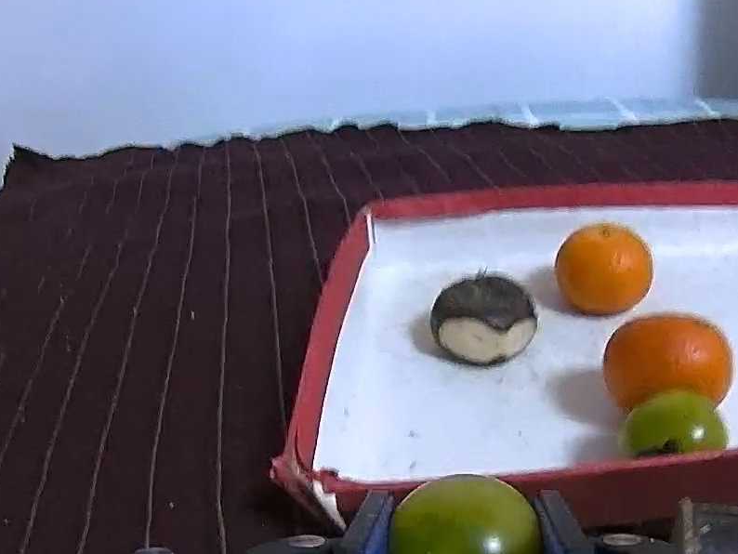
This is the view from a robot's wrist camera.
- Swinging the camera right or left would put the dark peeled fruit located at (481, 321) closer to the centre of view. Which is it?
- right
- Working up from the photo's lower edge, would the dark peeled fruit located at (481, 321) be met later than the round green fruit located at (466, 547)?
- yes
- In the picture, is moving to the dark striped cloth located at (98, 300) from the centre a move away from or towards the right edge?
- away from
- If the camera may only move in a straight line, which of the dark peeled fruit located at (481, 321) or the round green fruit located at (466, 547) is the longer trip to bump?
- the dark peeled fruit
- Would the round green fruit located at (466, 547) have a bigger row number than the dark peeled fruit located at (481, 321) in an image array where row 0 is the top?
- yes
